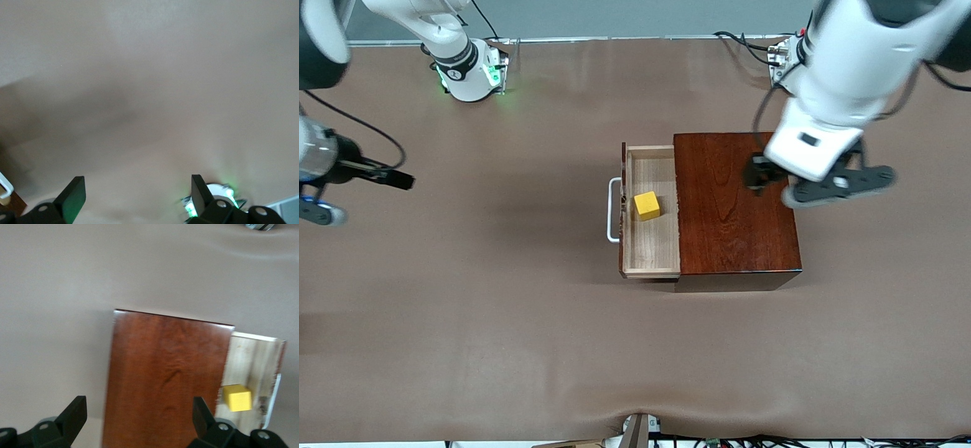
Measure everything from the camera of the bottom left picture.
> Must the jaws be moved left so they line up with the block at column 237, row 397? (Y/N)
N
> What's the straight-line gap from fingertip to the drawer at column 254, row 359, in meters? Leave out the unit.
0.424
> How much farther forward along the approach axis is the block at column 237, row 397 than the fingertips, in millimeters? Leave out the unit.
278
